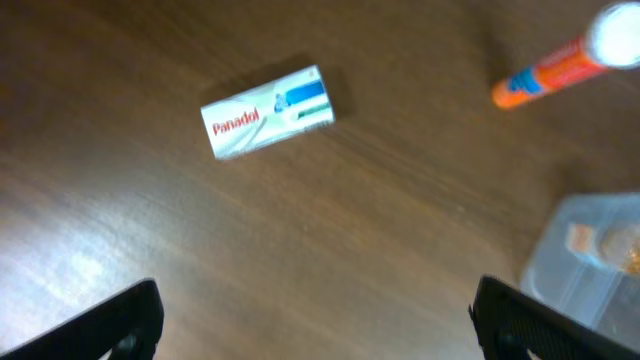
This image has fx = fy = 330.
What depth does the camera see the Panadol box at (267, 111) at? roughly 308 millimetres
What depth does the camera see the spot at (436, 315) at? roughly 325 millimetres
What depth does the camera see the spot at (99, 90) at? roughly 349 millimetres
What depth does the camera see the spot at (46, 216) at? roughly 355 millimetres
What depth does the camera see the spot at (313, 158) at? roughly 332 millimetres
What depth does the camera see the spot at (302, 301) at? roughly 335 millimetres
